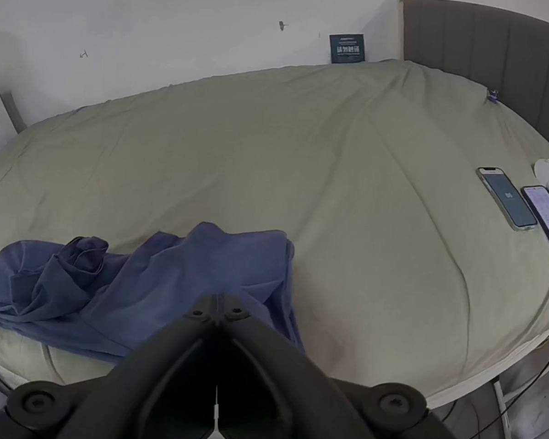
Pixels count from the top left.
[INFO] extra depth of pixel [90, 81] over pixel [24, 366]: 0.781 m
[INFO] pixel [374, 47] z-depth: 1.049 m
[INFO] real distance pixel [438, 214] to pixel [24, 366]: 0.569 m
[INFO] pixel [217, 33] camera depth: 0.933 m
